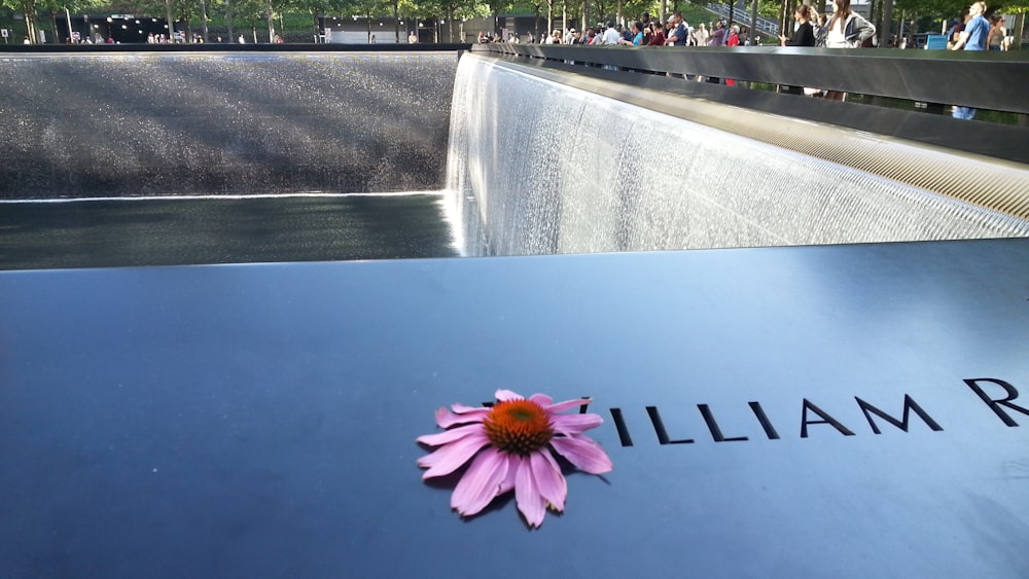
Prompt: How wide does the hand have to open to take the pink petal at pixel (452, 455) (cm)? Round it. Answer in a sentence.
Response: From the image, the width of the pink petal at pixel (452, 455) is estimated at 1cm.

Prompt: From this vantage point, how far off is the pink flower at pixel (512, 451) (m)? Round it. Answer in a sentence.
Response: In camera coordinates, the pink flower at pixel (512, 451) has a depth of 0.67m.

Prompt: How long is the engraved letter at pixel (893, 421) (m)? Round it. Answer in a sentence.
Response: Measured along its longest side, the engraved letter at pixel (893, 421) is about 0.04m.

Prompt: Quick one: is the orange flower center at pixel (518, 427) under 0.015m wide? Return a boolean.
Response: false

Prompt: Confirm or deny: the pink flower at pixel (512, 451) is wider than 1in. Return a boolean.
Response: true

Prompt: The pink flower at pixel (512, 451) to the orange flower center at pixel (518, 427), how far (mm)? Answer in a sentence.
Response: From the pink flower at pixel (512, 451) to the orange flower center at pixel (518, 427) it is 14mm.

